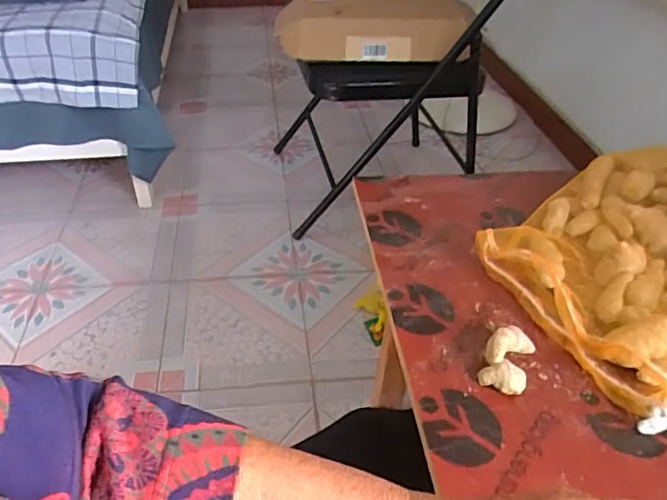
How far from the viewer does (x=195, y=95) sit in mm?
1997

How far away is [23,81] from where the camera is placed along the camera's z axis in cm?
114.2

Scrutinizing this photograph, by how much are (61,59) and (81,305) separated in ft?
1.854

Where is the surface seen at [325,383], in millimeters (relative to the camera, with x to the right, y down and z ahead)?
(-18, 280, 1099)

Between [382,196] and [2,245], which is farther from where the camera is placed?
[2,245]

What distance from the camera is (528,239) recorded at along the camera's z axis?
0.618 meters

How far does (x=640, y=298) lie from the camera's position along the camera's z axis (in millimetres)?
568

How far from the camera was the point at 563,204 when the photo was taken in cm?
70.9

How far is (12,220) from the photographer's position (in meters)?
1.395

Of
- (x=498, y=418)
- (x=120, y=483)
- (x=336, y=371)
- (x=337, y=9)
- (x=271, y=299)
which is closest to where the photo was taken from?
(x=120, y=483)

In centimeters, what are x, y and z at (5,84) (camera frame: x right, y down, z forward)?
(-74.8, -37.9, 113.8)

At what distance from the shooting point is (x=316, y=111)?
211.1 cm

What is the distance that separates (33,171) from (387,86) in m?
1.095

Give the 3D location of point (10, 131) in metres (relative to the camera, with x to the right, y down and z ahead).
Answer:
(-0.804, -0.297, 1.245)

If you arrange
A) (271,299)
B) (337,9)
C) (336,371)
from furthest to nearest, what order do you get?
1. (337,9)
2. (271,299)
3. (336,371)

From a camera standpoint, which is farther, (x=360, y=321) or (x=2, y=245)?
(x=2, y=245)

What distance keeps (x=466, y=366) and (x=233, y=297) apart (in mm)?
795

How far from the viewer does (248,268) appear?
127.4 centimetres

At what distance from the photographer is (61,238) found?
1313 millimetres

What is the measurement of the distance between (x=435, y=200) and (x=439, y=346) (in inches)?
10.49

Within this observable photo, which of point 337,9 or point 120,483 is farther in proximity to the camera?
point 337,9

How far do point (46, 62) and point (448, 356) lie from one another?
1.093 m

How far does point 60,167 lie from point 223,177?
491mm
